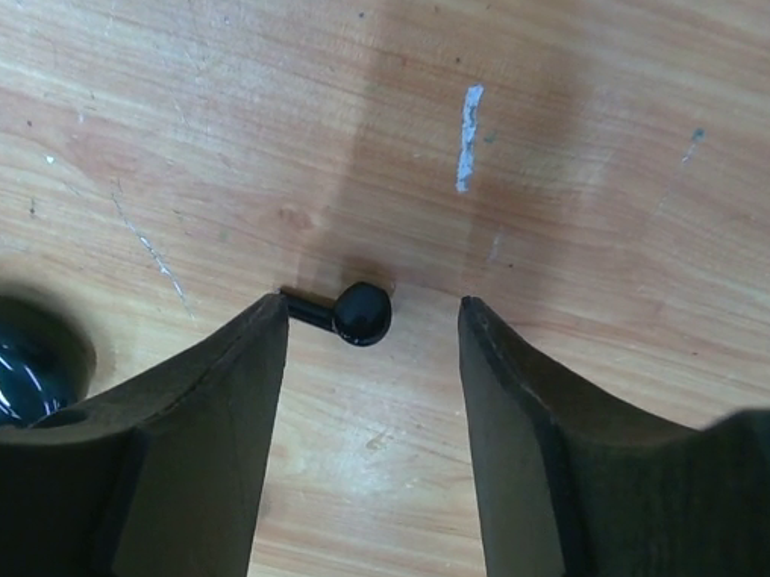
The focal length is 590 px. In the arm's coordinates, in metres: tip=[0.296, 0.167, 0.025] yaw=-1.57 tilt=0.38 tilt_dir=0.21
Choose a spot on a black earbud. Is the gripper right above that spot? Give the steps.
Black earbud: at (359, 315)
Going straight down, the gripper lands at: (375, 293)
Error right in the image ≈ -0.004 m
Error up in the image ≈ -0.005 m
Image right, in the arm's axes = (cos(yaw), sin(yaw)) = (cos(-1.57), sin(-1.57)) = (0.001, -1.000)
Image up, in the arm's axes = (-sin(yaw), cos(yaw)) = (1.000, 0.001)
Move = error right × image right + error up × image up = -0.004 × (0.001, -1.000) + (-0.005) × (1.000, 0.001) = (-0.005, 0.004) m
Target = tip + move = (0.296, 0.167) + (-0.005, 0.004) = (0.291, 0.171) m
Length of the move = √((-0.005)² + 0.004²) = 0.006 m
Lined up (within 0.02 m)? 0.006 < 0.02, so yes
